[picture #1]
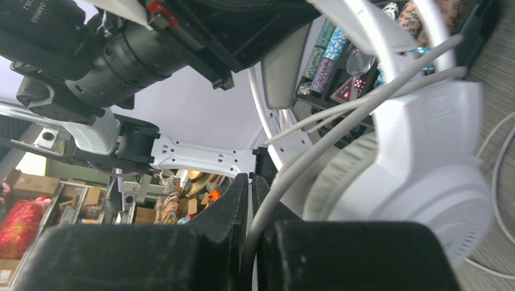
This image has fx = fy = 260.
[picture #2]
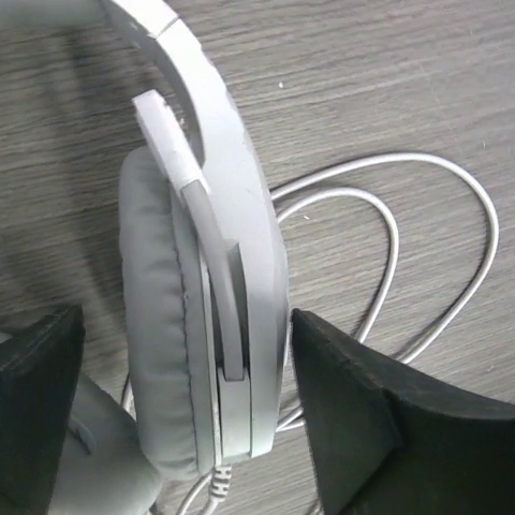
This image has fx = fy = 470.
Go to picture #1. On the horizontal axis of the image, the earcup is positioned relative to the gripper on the right.
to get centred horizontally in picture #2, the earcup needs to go right.
